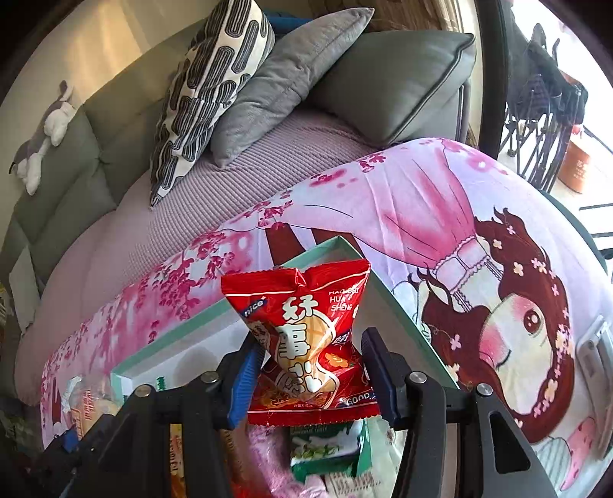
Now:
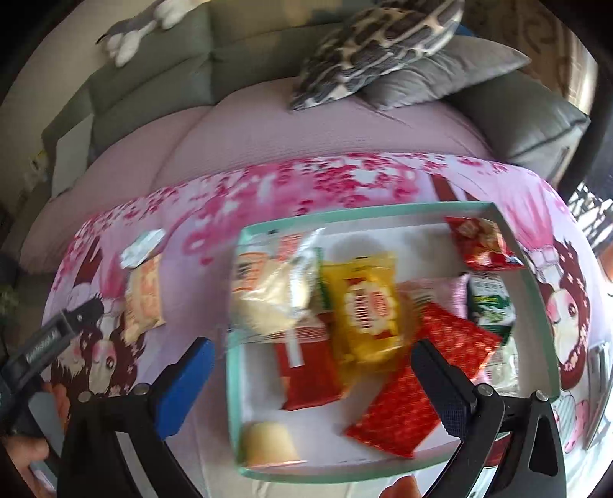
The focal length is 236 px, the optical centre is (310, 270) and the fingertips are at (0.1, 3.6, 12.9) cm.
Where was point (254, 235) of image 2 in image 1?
[121, 374]
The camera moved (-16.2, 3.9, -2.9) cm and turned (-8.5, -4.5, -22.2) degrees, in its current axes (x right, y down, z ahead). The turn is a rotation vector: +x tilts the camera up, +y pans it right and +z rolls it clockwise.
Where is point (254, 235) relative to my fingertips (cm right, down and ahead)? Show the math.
Match in image 1: (121, 374)
Lens distortion: too large to triangulate
Depth by eye ≈ 23.7 cm
Right of the camera ≈ -5.8 cm
Down from the camera ≈ -3.6 cm
From the fingertips = (right, down, depth) - fingertips = (-5.8, -3.6, 23.7) - (0.1, 3.6, 12.9) = (-5.9, -7.2, 10.8) cm
Between the fingers? no
